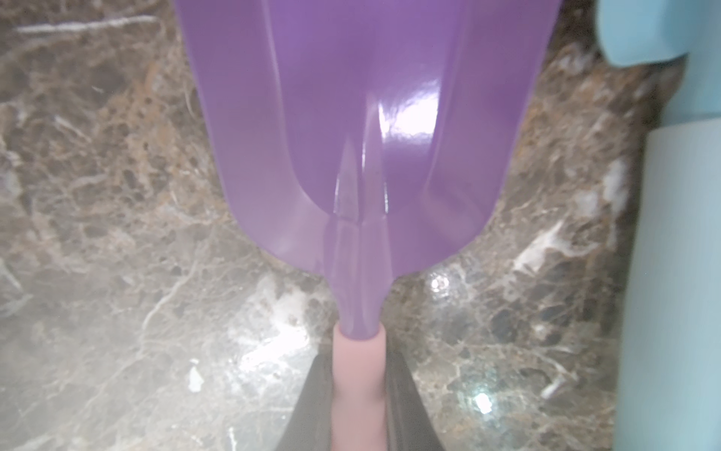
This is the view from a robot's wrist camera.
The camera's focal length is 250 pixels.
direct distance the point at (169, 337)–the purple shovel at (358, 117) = 10 cm
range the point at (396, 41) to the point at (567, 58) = 5 cm
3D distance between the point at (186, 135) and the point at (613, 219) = 14 cm
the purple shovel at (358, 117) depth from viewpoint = 7 cm
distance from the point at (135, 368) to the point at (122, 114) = 9 cm
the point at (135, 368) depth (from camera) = 10 cm
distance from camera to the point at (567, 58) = 7 cm
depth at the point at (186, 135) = 8 cm
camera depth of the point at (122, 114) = 8 cm
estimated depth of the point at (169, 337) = 10 cm
